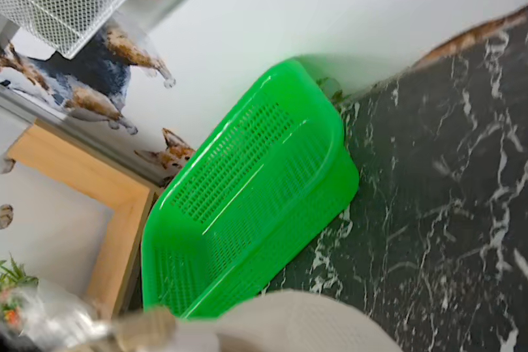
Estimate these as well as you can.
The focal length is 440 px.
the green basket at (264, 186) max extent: 38.2cm.
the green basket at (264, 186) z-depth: 72.7cm.
